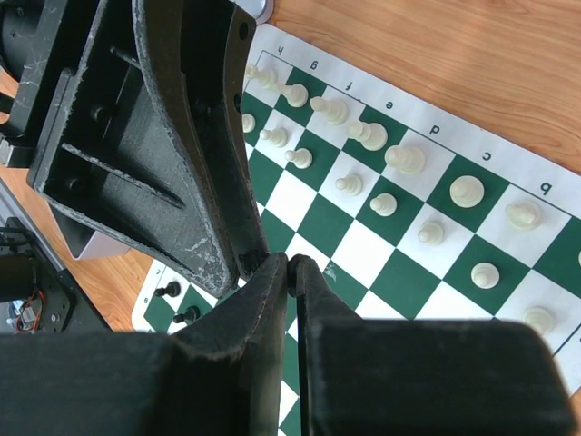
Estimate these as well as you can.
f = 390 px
**Estimate depth: the point at (113,282).
A) 85.9 cm
B) 45.7 cm
C) 161.4 cm**
B

**Any idea how far the point at (502,104) is from the point at (113,282)?
A) 73.4 cm
B) 42.8 cm
C) 126.0 cm
D) 25.0 cm**
B

**Between the point at (421,146) and the point at (387,149), how far is it (centimetres)?**
2.4 cm

**camera to the point at (421,146) distance pls
A) 7.9 cm
B) 14.3 cm
C) 25.7 cm**
C

**camera to the point at (52,323) distance pls
A) 51.7 cm
B) 109.4 cm**
A

**does the point at (502,104) exceed 10 cm in distance from the camera
A) No
B) Yes**
B

